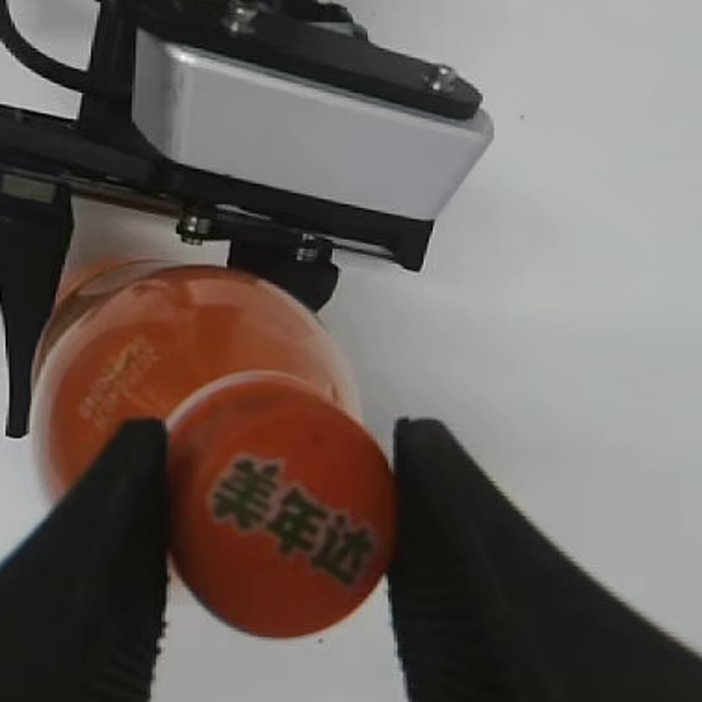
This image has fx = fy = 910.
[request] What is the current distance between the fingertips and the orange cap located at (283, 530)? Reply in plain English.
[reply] The gap between the jaw tips and the orange cap located at (283, 530) is about 1.3 cm.
